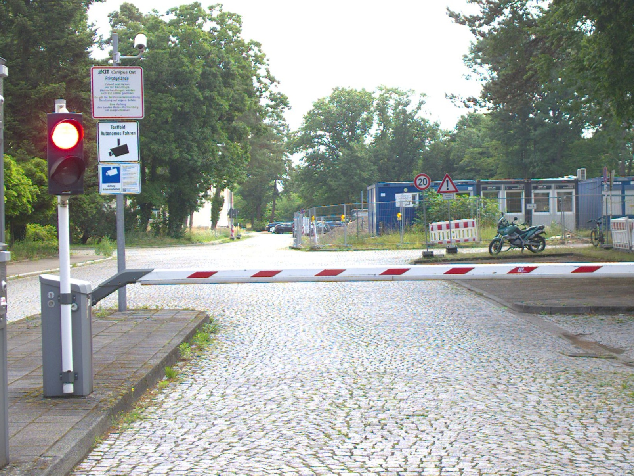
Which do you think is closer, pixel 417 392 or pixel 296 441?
pixel 296 441

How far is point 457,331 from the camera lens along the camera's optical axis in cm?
1862

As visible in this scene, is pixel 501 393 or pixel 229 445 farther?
pixel 501 393

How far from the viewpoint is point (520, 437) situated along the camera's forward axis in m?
9.12

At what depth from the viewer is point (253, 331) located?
18.0 meters

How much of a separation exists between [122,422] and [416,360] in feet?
17.1

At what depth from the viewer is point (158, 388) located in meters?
11.7

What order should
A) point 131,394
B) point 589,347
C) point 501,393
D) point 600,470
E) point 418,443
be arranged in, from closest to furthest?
point 600,470 → point 418,443 → point 131,394 → point 501,393 → point 589,347

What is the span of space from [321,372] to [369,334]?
4.66 metres

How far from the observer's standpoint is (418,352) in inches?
608

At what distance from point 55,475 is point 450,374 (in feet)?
20.6

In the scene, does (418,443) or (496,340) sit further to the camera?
(496,340)

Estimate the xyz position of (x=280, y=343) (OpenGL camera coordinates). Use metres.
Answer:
(-0.44, -1.27, -16.39)

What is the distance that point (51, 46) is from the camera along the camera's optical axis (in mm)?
59288

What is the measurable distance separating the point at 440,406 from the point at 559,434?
164cm

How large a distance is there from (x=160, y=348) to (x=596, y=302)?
10197 mm

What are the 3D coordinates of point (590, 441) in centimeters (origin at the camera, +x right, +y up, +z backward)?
(182, -134, -903)

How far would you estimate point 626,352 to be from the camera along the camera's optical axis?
54.0 feet

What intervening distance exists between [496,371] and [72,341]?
496 cm

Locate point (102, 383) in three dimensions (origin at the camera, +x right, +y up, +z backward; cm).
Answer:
(-166, -112, -1050)

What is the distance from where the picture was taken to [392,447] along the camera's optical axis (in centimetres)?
869

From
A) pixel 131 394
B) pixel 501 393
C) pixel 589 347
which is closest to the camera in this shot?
pixel 131 394

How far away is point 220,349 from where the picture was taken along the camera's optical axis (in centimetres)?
1548
